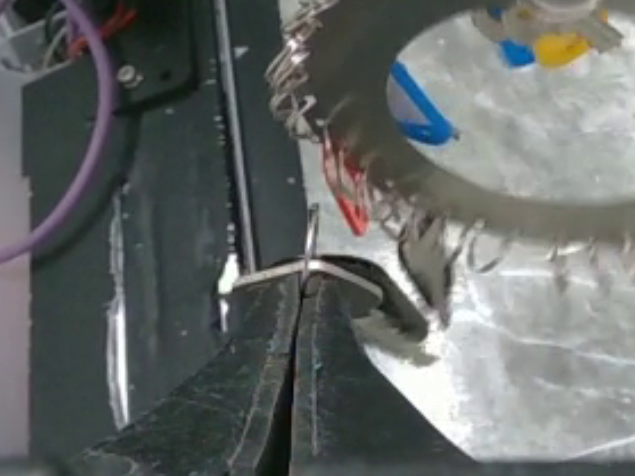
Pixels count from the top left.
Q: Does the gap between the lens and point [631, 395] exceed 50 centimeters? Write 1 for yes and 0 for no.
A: 0
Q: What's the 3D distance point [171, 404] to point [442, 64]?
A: Approx. 35.9 centimeters.
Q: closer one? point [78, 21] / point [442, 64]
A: Point [442, 64].
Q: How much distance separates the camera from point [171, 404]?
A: Approx. 9.4 centimeters.
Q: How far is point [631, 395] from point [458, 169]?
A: Approx. 12.4 centimeters.
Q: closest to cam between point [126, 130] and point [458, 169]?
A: Point [458, 169].
